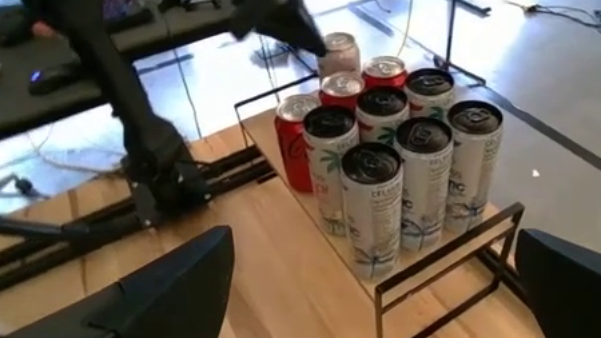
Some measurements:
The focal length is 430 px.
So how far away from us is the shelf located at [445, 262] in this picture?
0.465 m
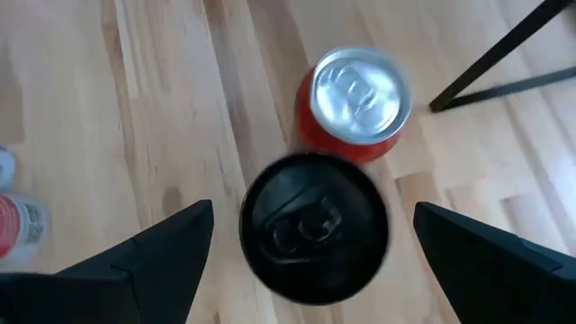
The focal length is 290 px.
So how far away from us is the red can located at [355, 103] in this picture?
0.150 m
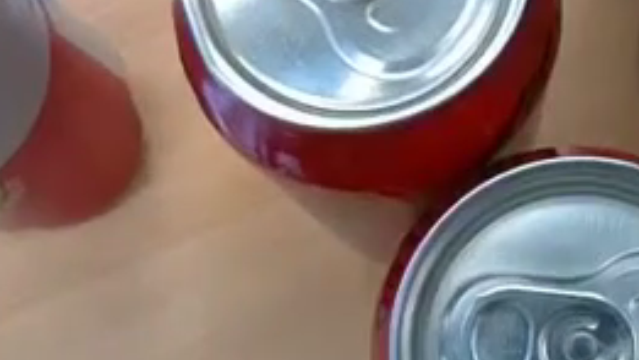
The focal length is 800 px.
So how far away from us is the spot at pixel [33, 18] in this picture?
0.203 m
